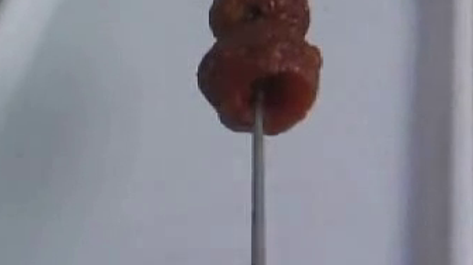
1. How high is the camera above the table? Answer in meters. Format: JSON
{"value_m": 0.203}
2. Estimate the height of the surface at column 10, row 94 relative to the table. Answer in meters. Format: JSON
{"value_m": 0.000}
